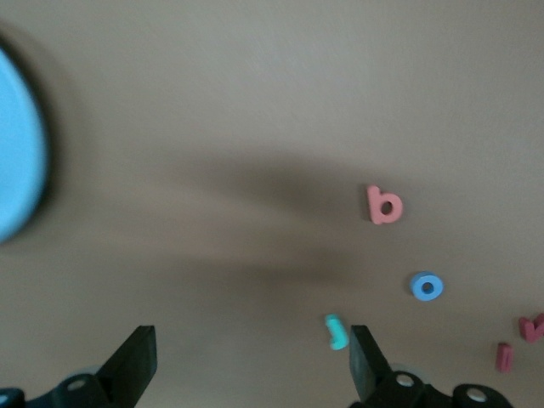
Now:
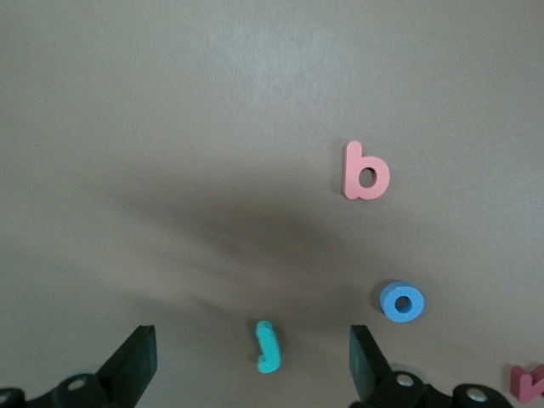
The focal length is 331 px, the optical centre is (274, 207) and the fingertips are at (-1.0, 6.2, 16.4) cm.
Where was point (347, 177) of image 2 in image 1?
[371, 209]
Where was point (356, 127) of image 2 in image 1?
[373, 174]
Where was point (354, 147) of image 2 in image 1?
[373, 189]
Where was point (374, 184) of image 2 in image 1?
[392, 212]
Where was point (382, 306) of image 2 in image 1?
[412, 290]
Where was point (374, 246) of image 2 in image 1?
[400, 251]
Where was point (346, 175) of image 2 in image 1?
[370, 208]
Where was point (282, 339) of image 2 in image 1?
[345, 325]
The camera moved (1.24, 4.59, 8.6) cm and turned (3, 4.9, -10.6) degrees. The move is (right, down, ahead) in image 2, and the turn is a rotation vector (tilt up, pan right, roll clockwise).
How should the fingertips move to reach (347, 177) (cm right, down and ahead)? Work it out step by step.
In image 1: (371, 209)
Lens distortion: small
Without the rotation = (371, 209) rotated by (-3, -4.9, 10.6) degrees = (338, 241)
Shift in y = 241 - 177 = 64 px
Pixels from centre = 241 - 207 = 34 px
Depth = (focal length * move down - pixels from centre * move ahead) / shift = (331 * 4.59 - 34 * 8.6) / 64 = (1519.29 - 292.4) / 64 = 1226.89 / 64 = 19.2 cm
Right of the camera = (x - centre x) * depth / focal length = (347 - 274) * 19.2 / 331 = 4.2 cm
Down from the camera = (y - centre y) * depth / focal length = (177 - 207) * 19.2 / 331 = -1.7 cm
From the fingertips = (right, down, depth) - fingertips = (4.2, -1.7, 19.2) - (-1.0, 6.2, 16.4) = (5.2, -7.9, 2.8) cm
Between the fingers? no
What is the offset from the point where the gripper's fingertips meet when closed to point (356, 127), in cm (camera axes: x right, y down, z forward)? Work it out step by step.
In image 1: (373, 174)
Lens distortion: small
Without the rotation = (373, 174) rotated by (-3, -4.9, 10.6) degrees = (345, 208)
Shift in y = 208 - 127 = 81 px
Pixels from centre = 208 - 207 = 1 px
Depth = (focal length * move down - pixels from centre * move ahead) / shift = (331 * 4.59 - 1 * 8.6) / 81 = (1519.29 - 8.6) / 81 = 1510.69 / 81 = 18.7 cm
Right of the camera = (x - centre x) * depth / focal length = (356 - 274) * 18.7 / 331 = 4.6 cm
Down from the camera = (y - centre y) * depth / focal length = (127 - 207) * 18.7 / 331 = -4.5 cm
From the fingertips = (right, down, depth) - fingertips = (4.6, -4.5, 18.7) - (-1.0, 6.2, 16.4) = (5.6, -10.7, 2.3) cm
Between the fingers? no
